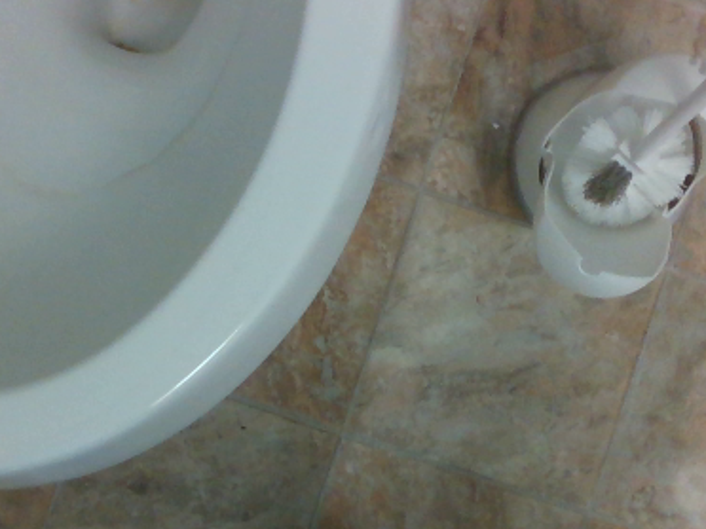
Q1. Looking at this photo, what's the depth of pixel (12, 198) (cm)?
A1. 67.5 cm

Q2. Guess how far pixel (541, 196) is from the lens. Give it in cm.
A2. 74.7 cm

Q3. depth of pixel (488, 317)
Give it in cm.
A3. 87.6 cm

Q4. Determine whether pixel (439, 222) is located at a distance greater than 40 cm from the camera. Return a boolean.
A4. true

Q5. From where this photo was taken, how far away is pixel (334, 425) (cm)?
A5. 86.7 cm

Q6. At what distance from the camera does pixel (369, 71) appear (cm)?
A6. 51.7 cm

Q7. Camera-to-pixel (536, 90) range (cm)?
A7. 88.9 cm

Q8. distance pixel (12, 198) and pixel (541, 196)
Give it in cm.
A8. 32.9 cm

